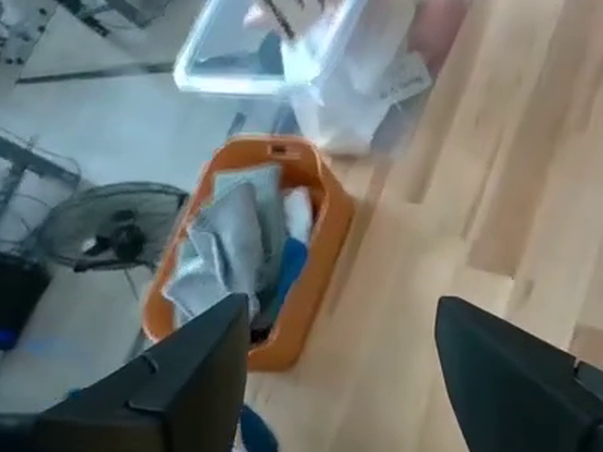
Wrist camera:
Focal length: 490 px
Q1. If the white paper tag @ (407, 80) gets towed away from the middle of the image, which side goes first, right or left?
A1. Right

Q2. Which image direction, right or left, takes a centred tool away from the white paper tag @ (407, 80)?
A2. Left

